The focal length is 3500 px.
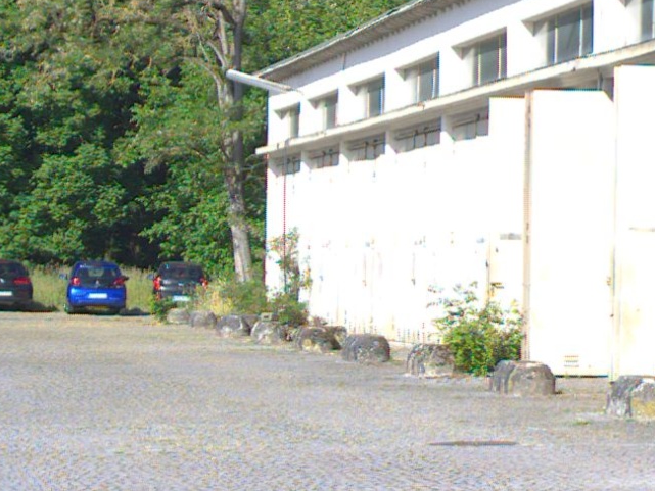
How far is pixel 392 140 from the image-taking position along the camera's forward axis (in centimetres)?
6651

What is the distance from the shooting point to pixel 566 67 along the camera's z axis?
4958 centimetres

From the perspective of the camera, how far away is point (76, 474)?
24.8m

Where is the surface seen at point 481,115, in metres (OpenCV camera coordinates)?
(2.46, -2.05, 55.75)

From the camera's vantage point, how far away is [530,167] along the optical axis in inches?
1821

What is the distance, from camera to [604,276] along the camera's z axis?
43.4 metres

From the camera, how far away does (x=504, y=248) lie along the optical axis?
177 ft

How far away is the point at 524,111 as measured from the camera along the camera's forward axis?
172ft

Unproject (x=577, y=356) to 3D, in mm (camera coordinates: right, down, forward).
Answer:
(3103, 1368, 43457)

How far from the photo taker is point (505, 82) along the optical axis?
55371mm

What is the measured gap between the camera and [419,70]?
2447 inches
